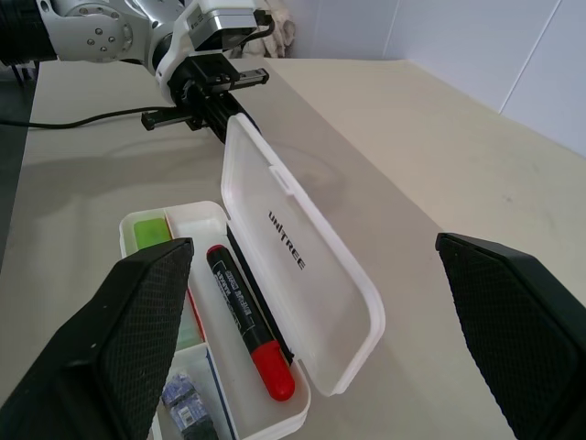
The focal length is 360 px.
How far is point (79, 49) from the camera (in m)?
0.302
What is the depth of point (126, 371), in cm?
6.1
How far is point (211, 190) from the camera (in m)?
0.371
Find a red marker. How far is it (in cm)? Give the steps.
Location: (263, 347)
Endpoints: (238, 328), (261, 317)
Size in the image = sqrt((261 - 238)^2 + (328 - 317)^2) = 25 px
Actual size ≈ 1.6 cm
Distance = focal length * actual size / size in the image = 360 * 1.6 / 25 = 23.0 cm
